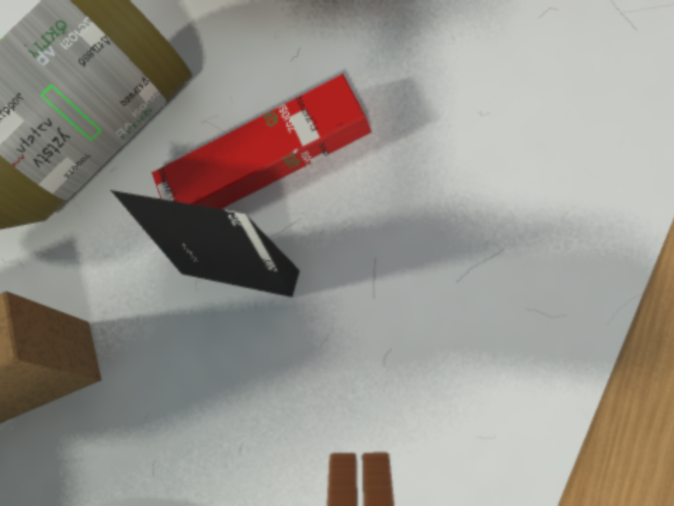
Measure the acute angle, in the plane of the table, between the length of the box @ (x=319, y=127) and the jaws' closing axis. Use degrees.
23°
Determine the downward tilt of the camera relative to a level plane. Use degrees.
67°
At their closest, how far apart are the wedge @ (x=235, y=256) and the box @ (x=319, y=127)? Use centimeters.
0.9 centimetres
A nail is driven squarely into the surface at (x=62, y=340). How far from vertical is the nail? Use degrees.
90°
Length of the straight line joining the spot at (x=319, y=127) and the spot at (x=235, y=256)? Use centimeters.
6.1 centimetres
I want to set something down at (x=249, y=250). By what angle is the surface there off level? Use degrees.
80°
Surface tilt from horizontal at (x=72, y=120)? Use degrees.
62°
